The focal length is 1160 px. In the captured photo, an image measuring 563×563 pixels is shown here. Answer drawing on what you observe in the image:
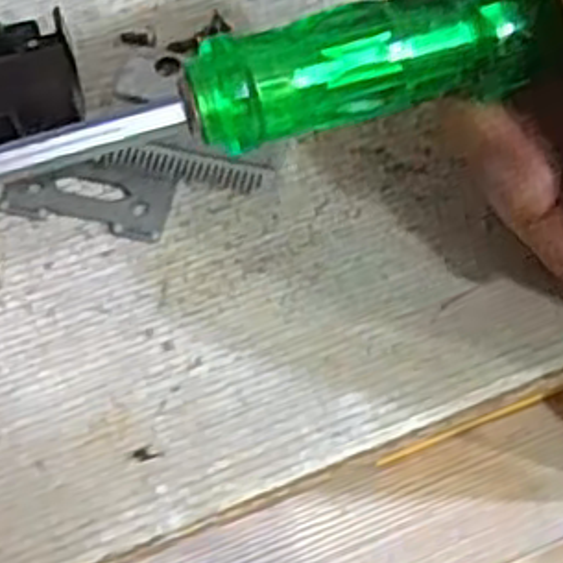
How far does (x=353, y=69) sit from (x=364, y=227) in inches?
2.73

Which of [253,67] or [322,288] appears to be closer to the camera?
[253,67]

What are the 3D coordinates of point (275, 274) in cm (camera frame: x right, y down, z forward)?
(-0.1, -0.2, 28.3)

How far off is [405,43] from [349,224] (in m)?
0.070

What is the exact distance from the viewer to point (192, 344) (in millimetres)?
276

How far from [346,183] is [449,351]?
0.052 meters

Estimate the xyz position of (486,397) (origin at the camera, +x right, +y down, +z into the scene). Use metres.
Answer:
(0.048, 0.027, 0.269)

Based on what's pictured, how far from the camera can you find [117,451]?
0.266 metres

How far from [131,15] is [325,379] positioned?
115mm

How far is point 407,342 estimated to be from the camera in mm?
274

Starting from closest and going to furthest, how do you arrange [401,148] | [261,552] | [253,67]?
[253,67]
[401,148]
[261,552]

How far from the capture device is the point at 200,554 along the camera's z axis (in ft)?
1.712

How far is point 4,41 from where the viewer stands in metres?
0.300

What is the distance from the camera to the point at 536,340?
272 millimetres

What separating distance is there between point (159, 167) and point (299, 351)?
0.060 metres

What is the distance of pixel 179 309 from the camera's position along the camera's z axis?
0.280 metres

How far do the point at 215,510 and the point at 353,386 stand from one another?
4.3 cm

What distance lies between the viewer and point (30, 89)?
29.8 cm

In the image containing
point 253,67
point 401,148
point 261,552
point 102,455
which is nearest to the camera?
point 253,67

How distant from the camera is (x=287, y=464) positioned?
0.264 metres

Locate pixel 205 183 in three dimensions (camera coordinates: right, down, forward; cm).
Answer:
(-1.9, -2.4, 29.3)

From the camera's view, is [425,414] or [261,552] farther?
[261,552]

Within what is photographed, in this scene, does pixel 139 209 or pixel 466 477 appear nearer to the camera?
pixel 139 209
